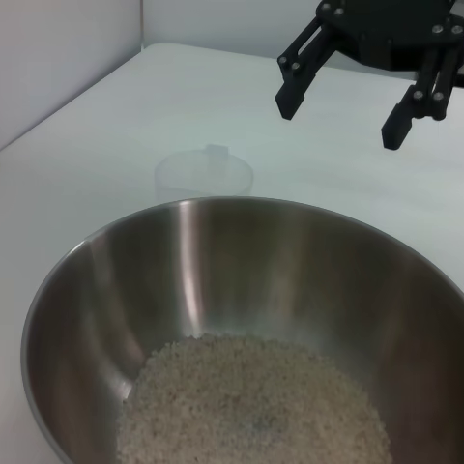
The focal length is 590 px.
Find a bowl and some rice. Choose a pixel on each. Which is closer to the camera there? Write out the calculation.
Bowl: pixel (193, 260), depth ~ 38.5 cm
Rice: pixel (253, 407), depth ~ 34.9 cm
Comparison: 34.9 < 38.5
Answer: rice
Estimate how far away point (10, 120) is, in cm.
60.1
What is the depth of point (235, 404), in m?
0.35
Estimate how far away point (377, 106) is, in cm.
68.5
